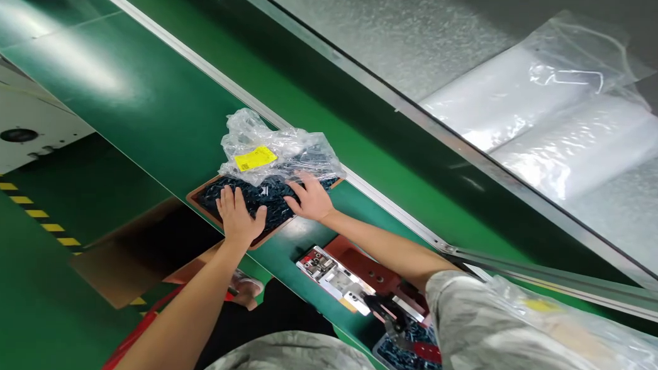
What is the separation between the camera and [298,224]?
22.92 inches

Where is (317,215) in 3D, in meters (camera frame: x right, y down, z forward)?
(-0.031, 0.095, 0.473)

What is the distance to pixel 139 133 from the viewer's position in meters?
0.509

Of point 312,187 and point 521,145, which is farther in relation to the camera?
point 312,187

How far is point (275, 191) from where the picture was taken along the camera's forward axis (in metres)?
0.460

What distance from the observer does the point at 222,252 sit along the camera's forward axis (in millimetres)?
383

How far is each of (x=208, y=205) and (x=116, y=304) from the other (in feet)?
2.424

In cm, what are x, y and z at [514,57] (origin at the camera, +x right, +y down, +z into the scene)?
(24.1, -22.4, 28.2)

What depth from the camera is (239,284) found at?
1.119m

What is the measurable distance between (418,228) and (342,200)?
269 mm

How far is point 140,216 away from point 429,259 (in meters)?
1.116

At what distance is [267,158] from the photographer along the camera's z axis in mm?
402

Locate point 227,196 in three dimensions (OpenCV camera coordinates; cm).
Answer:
(-24.0, 3.7, 43.8)

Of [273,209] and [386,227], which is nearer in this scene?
[273,209]

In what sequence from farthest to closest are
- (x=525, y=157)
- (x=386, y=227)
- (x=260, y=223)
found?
1. (x=386, y=227)
2. (x=260, y=223)
3. (x=525, y=157)

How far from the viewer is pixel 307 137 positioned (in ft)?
1.487

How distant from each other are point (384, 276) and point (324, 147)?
37.3cm

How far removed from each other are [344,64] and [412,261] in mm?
444

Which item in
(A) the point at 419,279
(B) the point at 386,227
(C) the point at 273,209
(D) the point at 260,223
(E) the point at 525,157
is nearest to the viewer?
(E) the point at 525,157

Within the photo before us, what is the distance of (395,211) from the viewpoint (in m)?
0.667

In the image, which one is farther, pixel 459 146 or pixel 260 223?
pixel 260 223

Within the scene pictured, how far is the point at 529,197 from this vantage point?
1.153ft

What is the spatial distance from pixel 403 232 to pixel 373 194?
0.640 feet
